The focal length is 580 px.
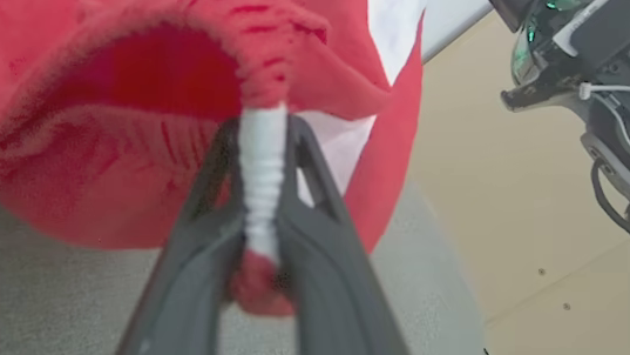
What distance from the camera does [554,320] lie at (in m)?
1.19

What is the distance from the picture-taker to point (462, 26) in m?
1.26

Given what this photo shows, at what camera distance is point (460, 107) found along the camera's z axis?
1.27m

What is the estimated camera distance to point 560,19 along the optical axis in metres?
0.28

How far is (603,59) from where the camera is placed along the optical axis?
10.56 inches

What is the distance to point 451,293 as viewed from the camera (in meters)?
0.57

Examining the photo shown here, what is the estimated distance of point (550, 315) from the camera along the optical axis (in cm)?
119.1

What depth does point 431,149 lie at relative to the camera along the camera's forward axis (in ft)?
4.24

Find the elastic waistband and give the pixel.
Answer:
(158,12)

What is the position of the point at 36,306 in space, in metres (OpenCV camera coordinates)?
(-0.101, 0.047, 0.201)

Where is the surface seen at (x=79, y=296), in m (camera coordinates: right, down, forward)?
(-0.092, 0.046, 0.218)
